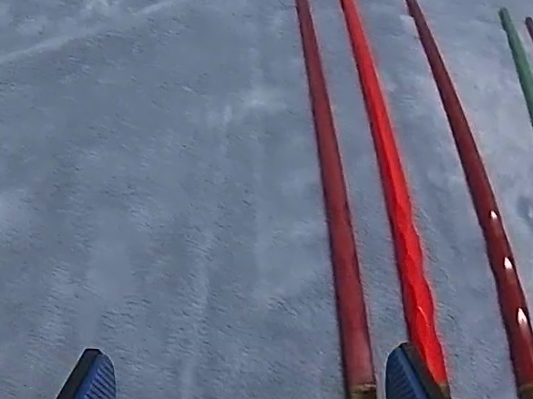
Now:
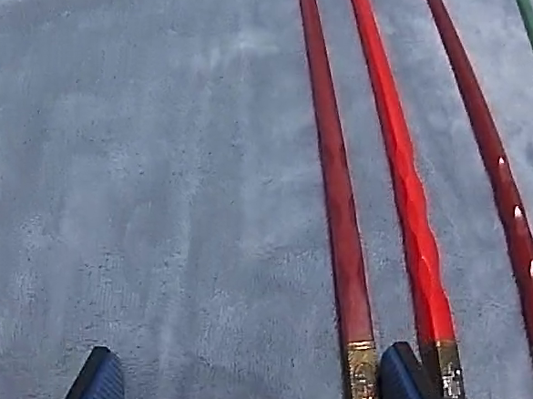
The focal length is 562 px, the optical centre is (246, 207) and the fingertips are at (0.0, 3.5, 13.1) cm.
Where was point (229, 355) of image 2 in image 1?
[244, 397]
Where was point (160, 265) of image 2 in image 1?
[180, 313]
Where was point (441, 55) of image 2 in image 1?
[439, 111]
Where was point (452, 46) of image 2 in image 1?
[450, 102]
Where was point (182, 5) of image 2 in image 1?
[197, 61]
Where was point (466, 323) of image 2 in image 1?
[458, 367]
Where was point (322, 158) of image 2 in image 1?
[328, 213]
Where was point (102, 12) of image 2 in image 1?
[121, 66]
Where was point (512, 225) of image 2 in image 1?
[502, 275]
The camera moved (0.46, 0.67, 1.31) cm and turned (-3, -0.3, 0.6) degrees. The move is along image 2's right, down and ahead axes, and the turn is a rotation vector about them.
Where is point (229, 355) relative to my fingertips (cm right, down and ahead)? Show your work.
Same point in image 1: (244, 397)
Lens distortion: small
Corrected for the turn = (244, 397) rotated by (3, 0.3, -0.6) degrees = (249, 365)
Parallax in x = 249 - 229 = 20 px
Pixels from centre = 249 - 246 = 3 px
Depth = (focal length * move right - pixels from centre * move ahead) / parallax = (562 * 0.46 - 3 * 1.31) / 20 = (258.52 - 3.93) / 20 = 254.59 / 20 = 12.7 cm
Right of the camera = (x - centre x) * depth / focal length = (229 - 246) * 12.7 / 562 = -0.4 cm
Down from the camera = (y - centre y) * depth / focal length = (355 - 207) * 12.7 / 562 = 3.3 cm
Offset = (right, down, depth) - fingertips = (-0.4, 3.3, 12.7) - (0.0, 3.5, 13.1) = (-0.4, -0.2, -0.4) cm
Between the fingers? yes
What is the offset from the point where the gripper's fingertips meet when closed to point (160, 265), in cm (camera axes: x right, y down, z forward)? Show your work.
Same point in image 1: (180, 313)
Lens distortion: small
Corrected for the turn = (180, 313) rotated by (3, 0.3, -0.6) degrees = (184, 283)
Parallax in x = 184 - 160 = 24 px
Pixels from centre = 184 - 246 = -62 px
Depth = (focal length * move right - pixels from centre * move ahead) / parallax = (562 * 0.46 - (-62) * 1.31) / 24 = (258.52 - (-81.22)) / 24 = 339.74 / 24 = 14.2 cm
Right of the camera = (x - centre x) * depth / focal length = (160 - 246) * 14.2 / 562 = -2.2 cm
Down from the camera = (y - centre y) * depth / focal length = (265 - 207) * 14.2 / 562 = 1.5 cm
Offset = (right, down, depth) - fingertips = (-2.2, 1.5, 14.2) - (0.0, 3.5, 13.1) = (-2.2, -2.0, 1.1) cm
Between the fingers? no
